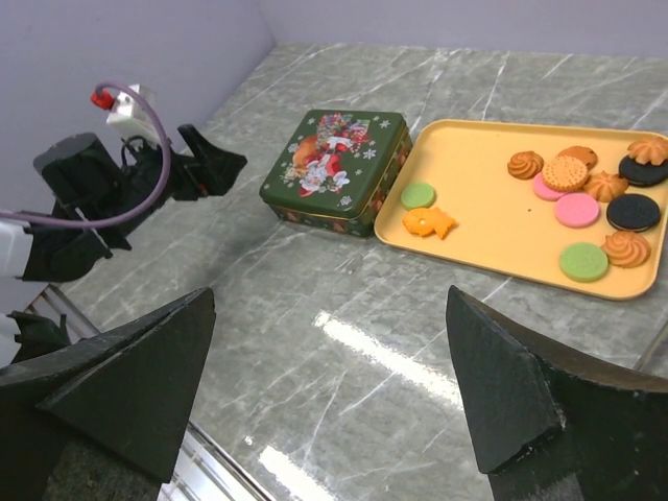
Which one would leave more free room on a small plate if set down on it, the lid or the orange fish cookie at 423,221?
The orange fish cookie.
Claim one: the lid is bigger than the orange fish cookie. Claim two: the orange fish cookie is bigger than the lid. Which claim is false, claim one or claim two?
Claim two.
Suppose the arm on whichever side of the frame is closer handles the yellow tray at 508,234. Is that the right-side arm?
Yes.
